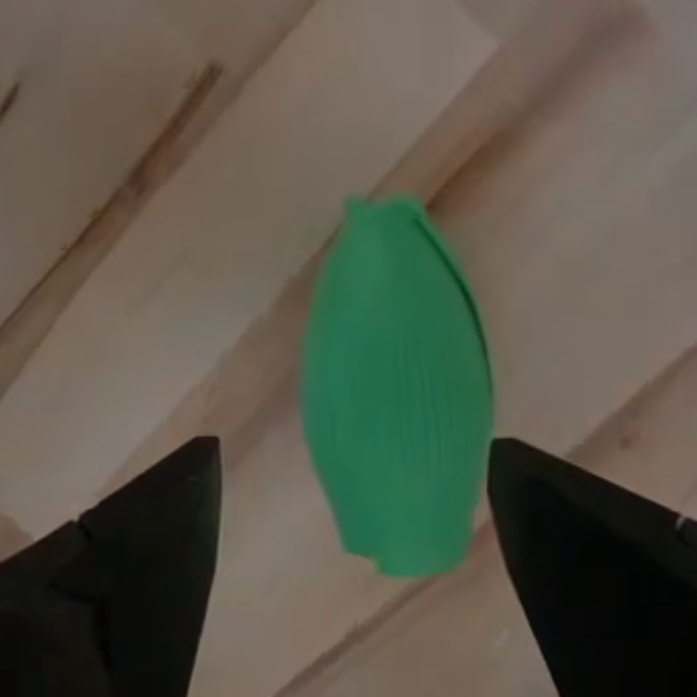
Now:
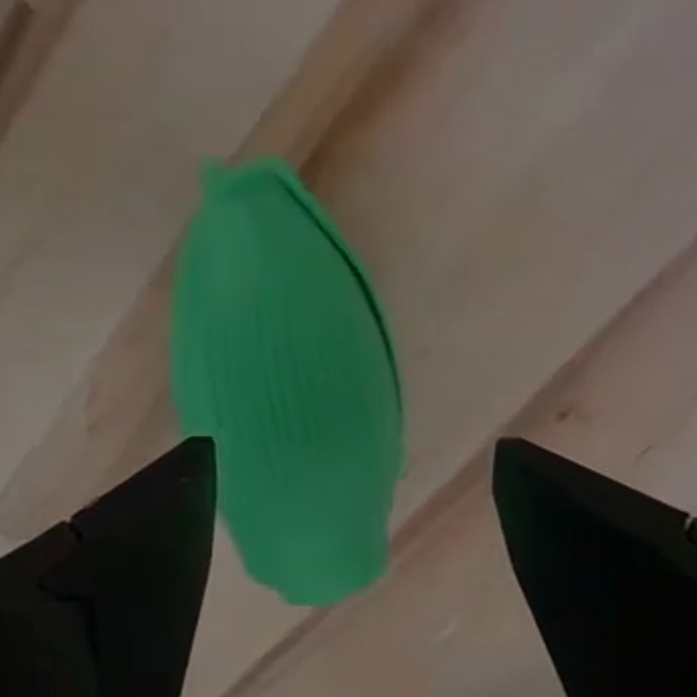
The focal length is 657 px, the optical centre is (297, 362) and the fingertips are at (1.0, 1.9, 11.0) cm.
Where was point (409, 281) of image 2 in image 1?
[506, 311]
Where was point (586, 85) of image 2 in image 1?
[666, 163]
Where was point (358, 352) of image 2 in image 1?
[465, 362]
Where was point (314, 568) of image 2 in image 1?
[406, 544]
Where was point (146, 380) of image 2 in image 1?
[266, 377]
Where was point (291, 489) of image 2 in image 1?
[397, 472]
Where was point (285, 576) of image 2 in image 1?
[380, 549]
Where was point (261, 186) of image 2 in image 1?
[395, 219]
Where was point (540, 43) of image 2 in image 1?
[630, 127]
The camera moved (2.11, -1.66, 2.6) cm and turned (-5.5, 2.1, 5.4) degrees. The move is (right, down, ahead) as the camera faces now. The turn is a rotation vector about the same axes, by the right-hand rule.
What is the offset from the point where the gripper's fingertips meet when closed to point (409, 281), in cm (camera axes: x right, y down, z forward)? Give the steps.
Same point in image 1: (506, 311)
Lens distortion: small
Corrected for the turn = (506, 311) rotated by (5.5, -2.1, -5.4) degrees = (474, 229)
Disparity in x = 474 − 409 = 65 px
Pixels from centre = 474 − 297 = 177 px
Depth = (focal length × move right − pixels from centre × move ahead) ÷ disparity = (657 × 2.11 − 177 × 2.6) ÷ 65 = (1386.27 − 460.2) ÷ 65 = 926.07 ÷ 65 = 14.2 cm
Right of the camera = (x − centre x) × depth ÷ focal length = (409 − 297) × 14.2 ÷ 657 = 2.4 cm
Down from the camera = (y − centre y) × depth ÷ focal length = (281 − 362) × 14.2 ÷ 657 = -1.8 cm
From the fingertips = (right, down, depth) − fingertips = (2.4, -1.8, 14.2) − (1.0, 1.9, 11.0) = (1.4, -3.7, 3.2) cm
Is that point where the fingertips would close? no
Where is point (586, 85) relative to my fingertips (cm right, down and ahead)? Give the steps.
Same point in image 1: (666, 163)
Lens distortion: small
Corrected for the turn = (666, 163) rotated by (5.5, -2.1, -5.4) degrees = (624, 63)
Disparity in x = 624 − 586 = 38 px
Pixels from centre = 624 − 297 = 327 px
Depth = (focal length × move right − pixels from centre × move ahead) ÷ disparity = (657 × 2.11 − 327 × 2.6) ÷ 38 = (1386.27 − 850.2) ÷ 38 = 536.07 ÷ 38 = 14.1 cm
Right of the camera = (x − centre x) × depth ÷ focal length = (586 − 297) × 14.1 ÷ 657 = 6.2 cm
Down from the camera = (y − centre y) × depth ÷ focal length = (85 − 362) × 14.1 ÷ 657 = -5.9 cm
From the fingertips = (right, down, depth) − fingertips = (6.2, -5.9, 14.1) − (1.0, 1.9, 11.0) = (5.2, -7.8, 3.1) cm
Is that point where the fingertips would close? no
